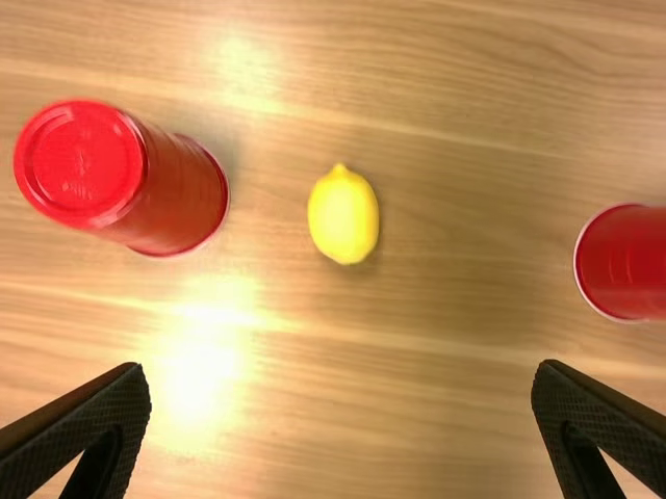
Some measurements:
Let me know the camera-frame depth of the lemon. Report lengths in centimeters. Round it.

27 centimetres

